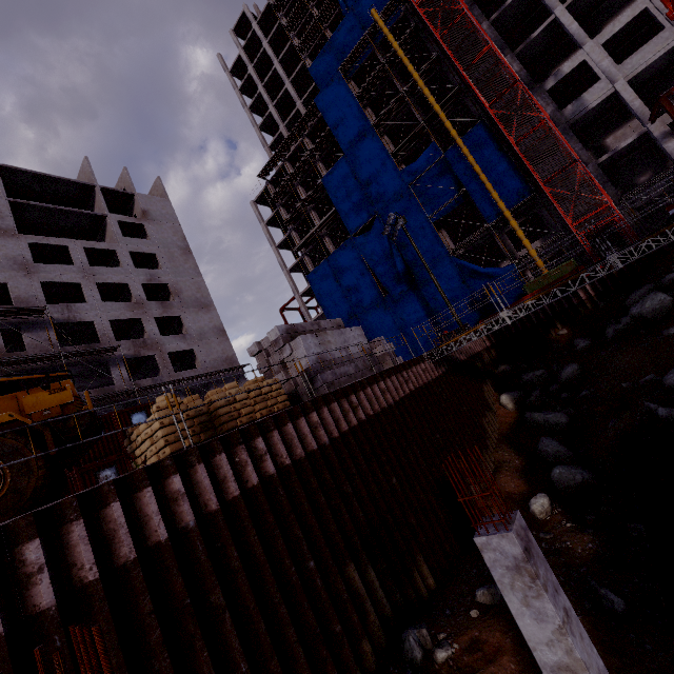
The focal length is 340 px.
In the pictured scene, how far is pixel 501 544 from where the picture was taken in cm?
484

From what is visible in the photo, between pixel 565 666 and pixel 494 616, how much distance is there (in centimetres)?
314

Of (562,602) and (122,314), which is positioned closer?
(562,602)

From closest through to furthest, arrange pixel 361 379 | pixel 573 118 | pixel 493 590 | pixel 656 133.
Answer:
pixel 493 590, pixel 361 379, pixel 656 133, pixel 573 118

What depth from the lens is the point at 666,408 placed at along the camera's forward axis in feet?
38.7

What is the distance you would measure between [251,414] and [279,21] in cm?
6103

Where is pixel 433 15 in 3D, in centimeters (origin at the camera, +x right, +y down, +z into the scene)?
(839, -2801, 2934)

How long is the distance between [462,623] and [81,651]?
27.4 ft

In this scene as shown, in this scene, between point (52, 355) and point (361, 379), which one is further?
point (52, 355)

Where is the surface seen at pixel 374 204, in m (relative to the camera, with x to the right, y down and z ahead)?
(3.97, -14.02, 35.75)

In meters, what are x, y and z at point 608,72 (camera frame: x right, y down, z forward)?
(20.39, -19.92, 25.34)

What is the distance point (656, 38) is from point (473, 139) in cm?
1264

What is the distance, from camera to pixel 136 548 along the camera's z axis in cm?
533

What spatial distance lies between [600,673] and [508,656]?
2124mm

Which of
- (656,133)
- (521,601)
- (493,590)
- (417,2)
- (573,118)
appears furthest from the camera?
(417,2)

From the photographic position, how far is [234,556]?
623 cm

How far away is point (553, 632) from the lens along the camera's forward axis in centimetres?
457

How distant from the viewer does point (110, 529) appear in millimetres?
5258

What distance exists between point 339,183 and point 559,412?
31.6m

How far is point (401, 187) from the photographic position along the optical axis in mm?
33812

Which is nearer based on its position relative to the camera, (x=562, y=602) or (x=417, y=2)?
(x=562, y=602)

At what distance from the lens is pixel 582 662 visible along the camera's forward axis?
4406 millimetres

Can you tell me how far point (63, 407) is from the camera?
776 centimetres
